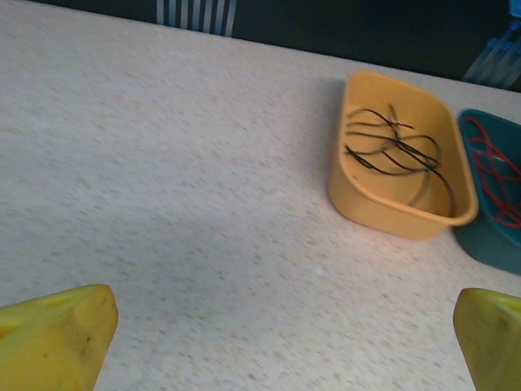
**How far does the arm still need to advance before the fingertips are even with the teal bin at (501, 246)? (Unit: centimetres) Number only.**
23

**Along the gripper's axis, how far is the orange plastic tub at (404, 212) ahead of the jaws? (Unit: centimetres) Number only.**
23

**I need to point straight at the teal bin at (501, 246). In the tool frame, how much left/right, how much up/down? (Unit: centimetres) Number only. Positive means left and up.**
(-24, -16)

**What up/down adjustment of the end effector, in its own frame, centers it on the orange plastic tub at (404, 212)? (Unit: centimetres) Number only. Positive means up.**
-11

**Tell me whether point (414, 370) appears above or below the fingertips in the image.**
below

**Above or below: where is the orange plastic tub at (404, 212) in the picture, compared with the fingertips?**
above

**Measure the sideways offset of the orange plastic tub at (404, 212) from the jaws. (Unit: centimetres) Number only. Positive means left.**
-12

